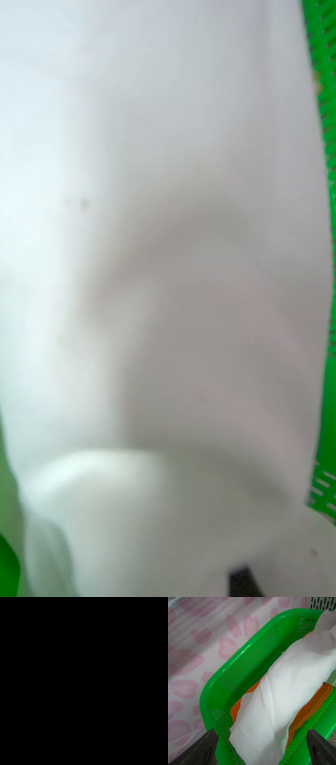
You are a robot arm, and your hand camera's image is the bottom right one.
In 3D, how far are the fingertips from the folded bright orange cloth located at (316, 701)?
I estimate 5.7 in.
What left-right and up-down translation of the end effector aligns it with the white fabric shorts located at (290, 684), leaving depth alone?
1.7 in to the right and 0.6 in up in the gripper's frame.
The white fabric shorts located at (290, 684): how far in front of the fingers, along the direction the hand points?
2.6 in forward.
